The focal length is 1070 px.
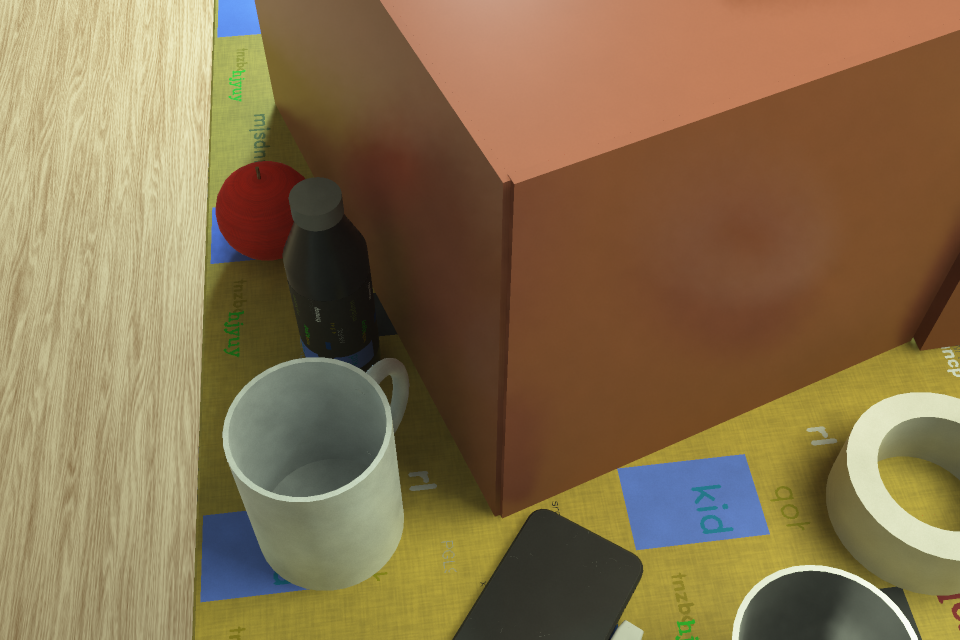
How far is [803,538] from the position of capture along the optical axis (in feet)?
2.148

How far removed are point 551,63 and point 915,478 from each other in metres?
0.384

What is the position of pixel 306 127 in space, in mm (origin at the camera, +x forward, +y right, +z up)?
(793, -128, 142)

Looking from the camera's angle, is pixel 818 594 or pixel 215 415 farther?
pixel 215 415

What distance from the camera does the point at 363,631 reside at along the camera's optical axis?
0.620 m

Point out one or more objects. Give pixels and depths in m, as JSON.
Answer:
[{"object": "bottle", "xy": [330, 277], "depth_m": 0.630}]

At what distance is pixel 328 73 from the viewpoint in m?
0.658

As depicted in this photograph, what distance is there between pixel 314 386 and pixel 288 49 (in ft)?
0.876

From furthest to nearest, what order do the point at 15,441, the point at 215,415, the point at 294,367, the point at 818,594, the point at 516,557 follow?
the point at 15,441 → the point at 215,415 → the point at 516,557 → the point at 294,367 → the point at 818,594

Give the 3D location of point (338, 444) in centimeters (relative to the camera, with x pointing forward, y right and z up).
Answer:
(66.9, -8.8, -7.8)

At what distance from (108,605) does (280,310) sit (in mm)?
757

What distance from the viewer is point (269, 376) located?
594mm

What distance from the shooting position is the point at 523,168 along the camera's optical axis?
1.423 feet

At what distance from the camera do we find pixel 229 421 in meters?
0.573

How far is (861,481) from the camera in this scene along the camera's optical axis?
2.047 ft

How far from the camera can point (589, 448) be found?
0.643 meters

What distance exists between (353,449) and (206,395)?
118mm

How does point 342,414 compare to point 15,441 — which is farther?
point 15,441
